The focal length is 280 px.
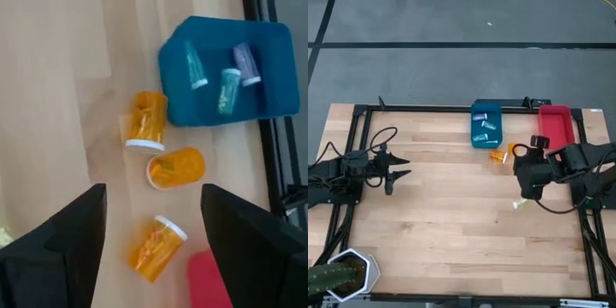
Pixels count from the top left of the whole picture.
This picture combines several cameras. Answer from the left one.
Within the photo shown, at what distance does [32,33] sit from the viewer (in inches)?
11.62

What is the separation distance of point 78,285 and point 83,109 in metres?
0.272

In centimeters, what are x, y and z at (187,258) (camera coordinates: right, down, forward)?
(4.5, 14.3, 38.6)

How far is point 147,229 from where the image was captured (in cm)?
35.3

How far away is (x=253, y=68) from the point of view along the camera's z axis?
437 mm

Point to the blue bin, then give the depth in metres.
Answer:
[210,102], 0.419 metres

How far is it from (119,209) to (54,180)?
87 millimetres

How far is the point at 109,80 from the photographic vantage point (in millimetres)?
341

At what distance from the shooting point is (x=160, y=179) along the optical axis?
34.0cm

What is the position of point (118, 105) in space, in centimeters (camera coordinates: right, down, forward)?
(-4.5, -6.1, 34.6)

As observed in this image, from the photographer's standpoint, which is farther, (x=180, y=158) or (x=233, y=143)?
(x=233, y=143)

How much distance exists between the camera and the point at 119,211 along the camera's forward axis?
0.337 metres

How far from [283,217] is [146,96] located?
0.295 meters

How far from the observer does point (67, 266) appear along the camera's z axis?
6.2cm

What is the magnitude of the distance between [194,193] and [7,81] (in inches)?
10.94

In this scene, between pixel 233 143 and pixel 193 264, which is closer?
pixel 193 264

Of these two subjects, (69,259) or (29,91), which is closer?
(69,259)

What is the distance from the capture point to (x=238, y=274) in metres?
0.073
